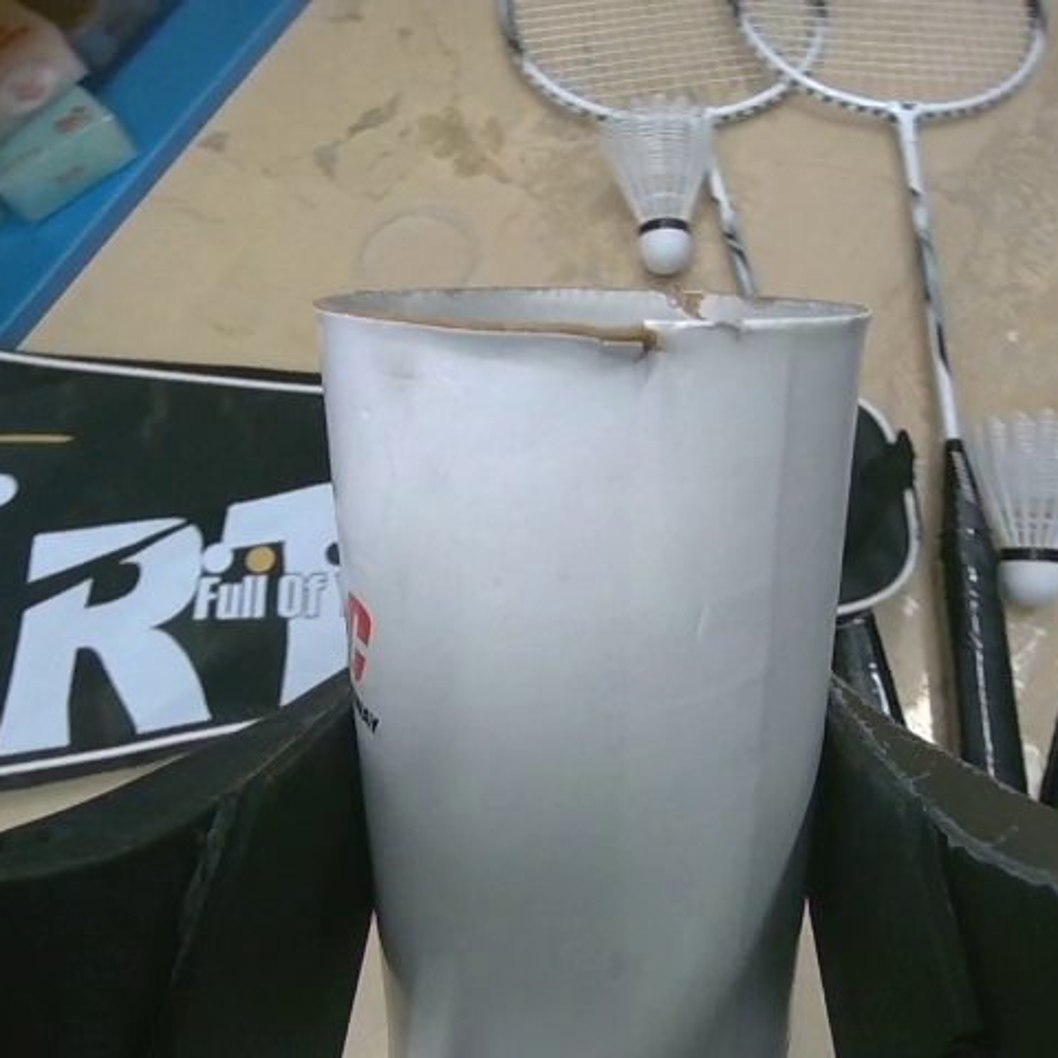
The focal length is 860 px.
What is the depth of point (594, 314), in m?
0.124
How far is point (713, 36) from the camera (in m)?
0.514
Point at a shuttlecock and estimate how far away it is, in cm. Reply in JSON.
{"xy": [1039, 468], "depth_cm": 36.1}
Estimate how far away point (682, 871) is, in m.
0.093
